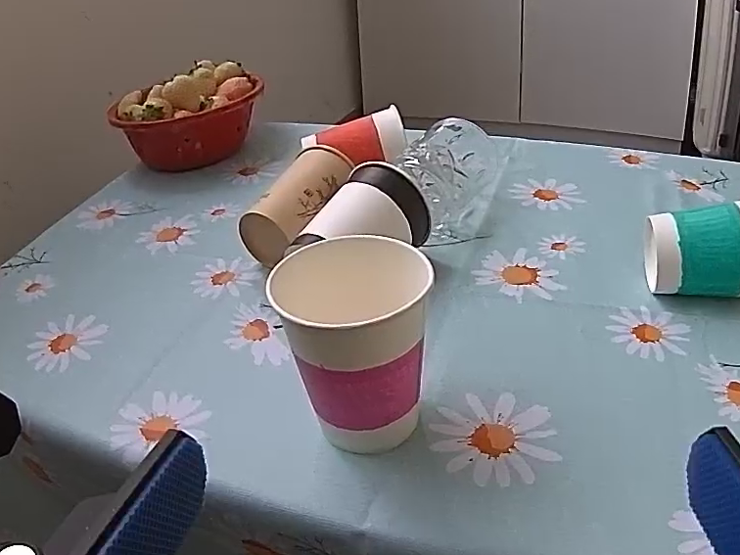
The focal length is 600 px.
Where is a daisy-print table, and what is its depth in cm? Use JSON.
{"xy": [585, 493], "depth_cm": 27.0}
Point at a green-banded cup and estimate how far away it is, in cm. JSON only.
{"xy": [716, 246], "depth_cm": 36.4}
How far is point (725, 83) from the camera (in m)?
1.347
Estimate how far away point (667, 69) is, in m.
1.585
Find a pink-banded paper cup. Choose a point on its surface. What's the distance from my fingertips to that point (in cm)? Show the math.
Where the fingertips would meet: pixel (446, 437), depth ~ 12.9 cm
Pink-banded paper cup: pixel (356, 342), depth ~ 24.6 cm
Forward = object depth - fingertip depth = 24.6 - 12.9 = 11.7 cm
Right of the fingertips ~ -3.6 cm
Down from the fingertips ~ -0.7 cm
Straight-line distance = sqrt(forward**2 + right**2 + down**2) = sqrt(11.7**2 + (-3.6)**2 + (-0.7)**2) = 12.3 cm
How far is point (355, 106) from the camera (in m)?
1.901
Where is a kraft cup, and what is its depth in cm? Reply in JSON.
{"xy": [293, 207], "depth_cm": 42.3}
